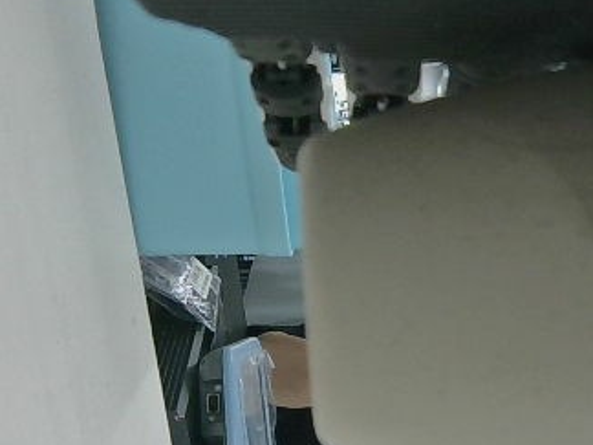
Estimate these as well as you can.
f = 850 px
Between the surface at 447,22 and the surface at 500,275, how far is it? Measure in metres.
I'd say 0.032 m.
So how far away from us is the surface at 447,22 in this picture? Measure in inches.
I'd estimate 3.8 in.
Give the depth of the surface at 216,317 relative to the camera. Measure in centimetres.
Estimated at 79.0 cm.
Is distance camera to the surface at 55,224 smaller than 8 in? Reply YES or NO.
NO.
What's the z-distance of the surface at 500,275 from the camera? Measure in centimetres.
It's about 10.5 cm away.
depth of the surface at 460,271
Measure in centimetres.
The surface at 460,271 sits about 10.6 cm away.
